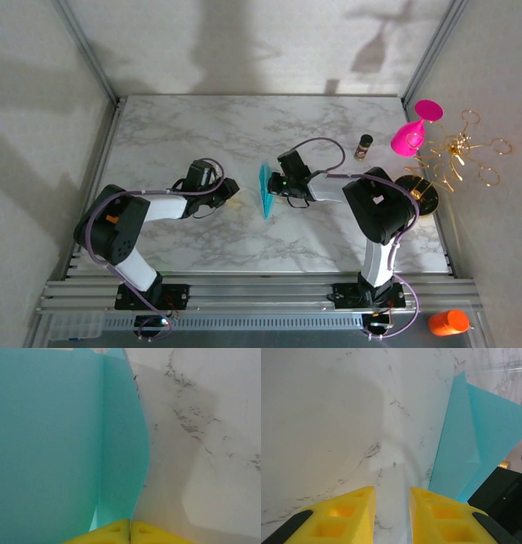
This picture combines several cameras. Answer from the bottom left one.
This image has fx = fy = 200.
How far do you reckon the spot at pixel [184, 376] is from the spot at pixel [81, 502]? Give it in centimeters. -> 7.3
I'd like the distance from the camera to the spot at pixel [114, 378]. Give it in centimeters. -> 10.0
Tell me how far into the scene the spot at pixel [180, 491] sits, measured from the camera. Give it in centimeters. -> 8.3
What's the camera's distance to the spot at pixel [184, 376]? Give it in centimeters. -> 8.4
